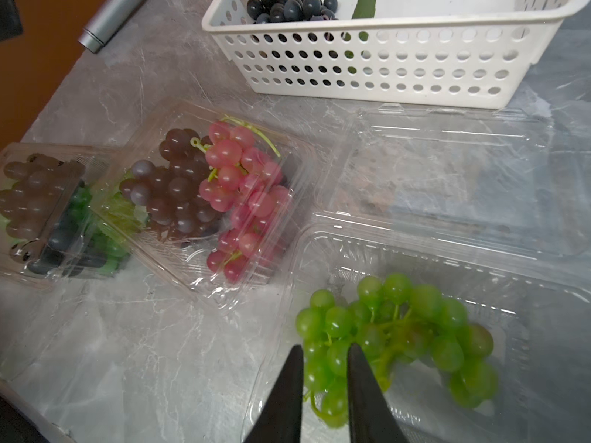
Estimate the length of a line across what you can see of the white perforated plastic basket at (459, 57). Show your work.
Actual size ~ 27.2 cm
Opposite edges: (226, 54), (542, 54)
Size in the image = 542 - 226 = 316 px
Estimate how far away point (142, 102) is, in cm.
37.0
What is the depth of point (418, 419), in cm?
16.6
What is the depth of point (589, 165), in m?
0.19
